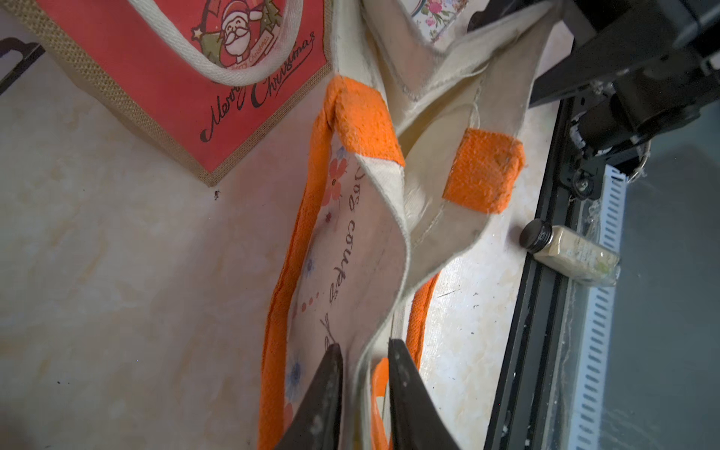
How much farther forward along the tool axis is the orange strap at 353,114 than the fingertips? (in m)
Close to 0.051 m.

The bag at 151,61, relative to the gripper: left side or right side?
Left, I think.

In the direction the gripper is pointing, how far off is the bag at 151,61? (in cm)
Approximately 15.5 cm.

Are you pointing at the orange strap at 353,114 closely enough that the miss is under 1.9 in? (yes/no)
no

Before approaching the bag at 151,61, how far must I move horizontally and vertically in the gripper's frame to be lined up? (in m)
You'd move 0.159 m left and 0.099 m up.

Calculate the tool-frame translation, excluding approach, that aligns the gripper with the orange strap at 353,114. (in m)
You'd move 0.004 m left and 0.075 m up.

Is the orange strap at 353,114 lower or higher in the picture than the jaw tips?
In the picture, the orange strap at 353,114 appears higher than the jaw tips.

